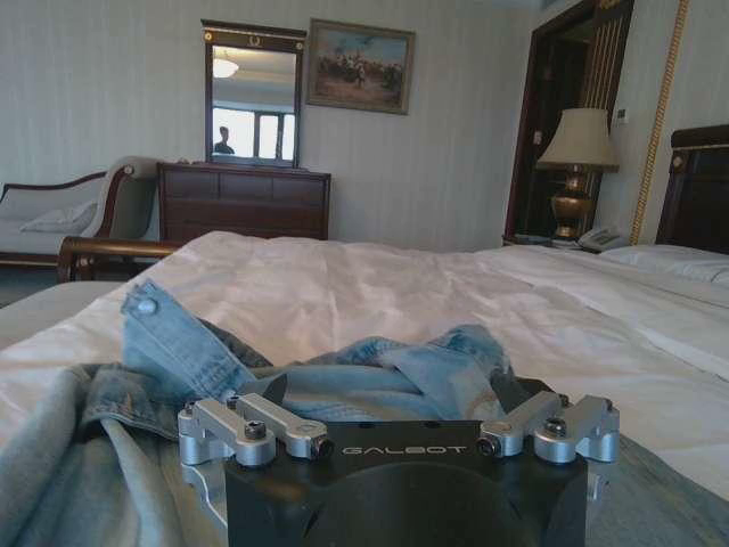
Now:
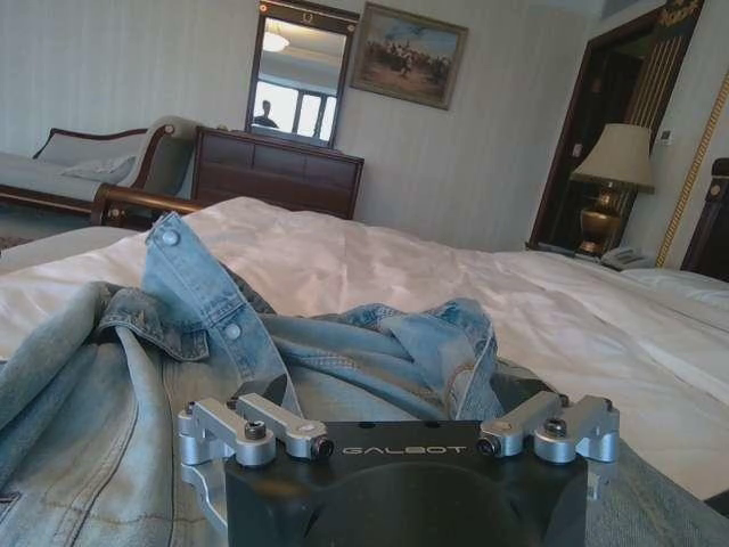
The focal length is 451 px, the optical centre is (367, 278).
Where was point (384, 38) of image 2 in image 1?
[334, 51]
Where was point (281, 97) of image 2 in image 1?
[238, 121]
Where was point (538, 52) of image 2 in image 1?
[486, 48]
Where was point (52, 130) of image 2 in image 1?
[6, 186]
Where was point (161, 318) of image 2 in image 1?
[149, 395]
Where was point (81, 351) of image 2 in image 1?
[65, 459]
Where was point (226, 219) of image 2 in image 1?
[201, 260]
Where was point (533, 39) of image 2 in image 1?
[480, 35]
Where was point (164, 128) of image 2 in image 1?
[123, 169]
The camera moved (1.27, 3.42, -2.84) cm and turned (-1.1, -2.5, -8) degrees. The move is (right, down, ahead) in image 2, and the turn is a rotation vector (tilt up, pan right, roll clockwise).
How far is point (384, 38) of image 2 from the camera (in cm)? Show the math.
In image 1: (334, 51)
Lens distortion: small
With the camera's turn undone = (334, 51) rotated by (1.1, 2.5, 8) degrees = (386, 39)
Shift in x = 386 - 384 = 2 px, too small to triangulate
Depth by eye ≈ 341.2 cm
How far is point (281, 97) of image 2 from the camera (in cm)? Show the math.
In image 1: (238, 121)
Lens distortion: small
With the camera's turn undone = (238, 121) rotated by (1.1, 2.5, 8) degrees = (282, 98)
Shift in x = 282 - 281 = 1 px, too small to triangulate
Depth by eye ≈ 345.3 cm
